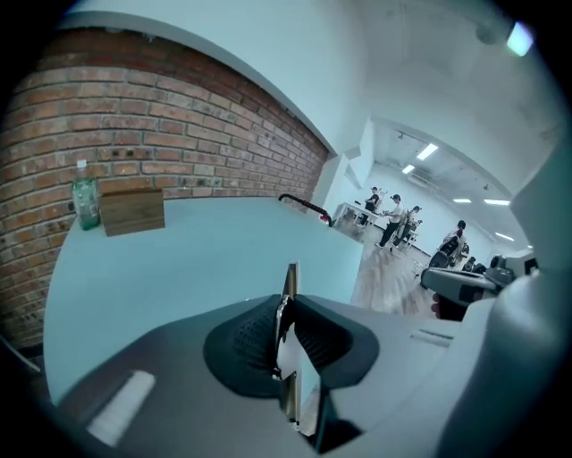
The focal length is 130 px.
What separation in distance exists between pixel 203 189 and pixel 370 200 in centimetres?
494.5

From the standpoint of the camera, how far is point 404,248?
154.31 inches

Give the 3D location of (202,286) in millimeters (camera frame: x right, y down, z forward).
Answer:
(-176, 126, 245)

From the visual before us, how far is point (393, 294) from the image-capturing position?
1579 millimetres

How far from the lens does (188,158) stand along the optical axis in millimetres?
501

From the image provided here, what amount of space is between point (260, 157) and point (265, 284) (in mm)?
817

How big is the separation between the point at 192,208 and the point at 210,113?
1.495 feet

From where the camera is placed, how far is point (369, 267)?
7.107 feet

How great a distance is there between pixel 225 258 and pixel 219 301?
0.13 metres

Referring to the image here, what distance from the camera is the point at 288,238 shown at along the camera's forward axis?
56.1 cm

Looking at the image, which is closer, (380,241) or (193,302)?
(193,302)

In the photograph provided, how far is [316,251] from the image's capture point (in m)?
0.54

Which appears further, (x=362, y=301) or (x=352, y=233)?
(x=352, y=233)

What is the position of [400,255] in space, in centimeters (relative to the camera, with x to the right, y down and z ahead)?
(356.4, 86.4, 335.7)

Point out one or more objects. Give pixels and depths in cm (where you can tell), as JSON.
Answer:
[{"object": "blue desk", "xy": [178, 260], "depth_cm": 27.3}, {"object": "thin metal strip", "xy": [291, 279]}]

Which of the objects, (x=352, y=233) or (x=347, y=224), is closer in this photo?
(x=352, y=233)

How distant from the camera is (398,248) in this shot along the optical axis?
3.82 metres

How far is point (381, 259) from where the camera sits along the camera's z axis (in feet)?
8.63
